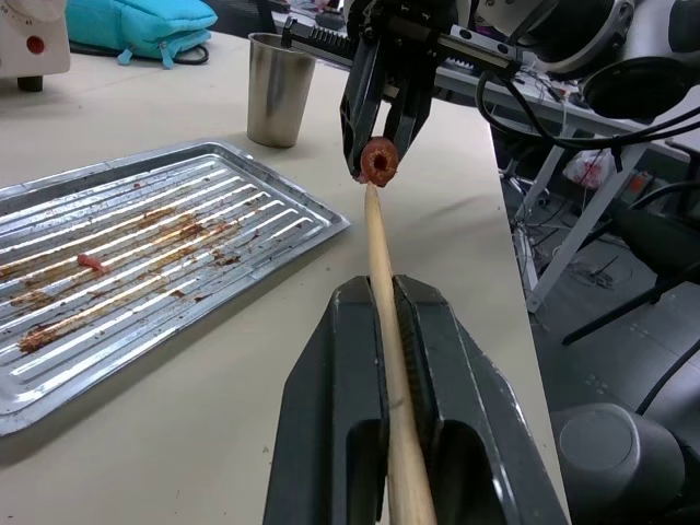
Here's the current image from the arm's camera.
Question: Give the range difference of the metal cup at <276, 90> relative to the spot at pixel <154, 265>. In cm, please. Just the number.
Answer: 15.2

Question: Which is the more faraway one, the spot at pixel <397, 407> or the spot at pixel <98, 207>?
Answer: spot at pixel <98, 207>

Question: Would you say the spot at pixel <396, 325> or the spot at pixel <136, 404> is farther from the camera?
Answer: spot at pixel <136, 404>

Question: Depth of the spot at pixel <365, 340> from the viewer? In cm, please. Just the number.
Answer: 7.0

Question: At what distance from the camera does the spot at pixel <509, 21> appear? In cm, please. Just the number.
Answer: 25.7

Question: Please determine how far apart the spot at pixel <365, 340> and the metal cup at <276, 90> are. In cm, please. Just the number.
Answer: 35.6

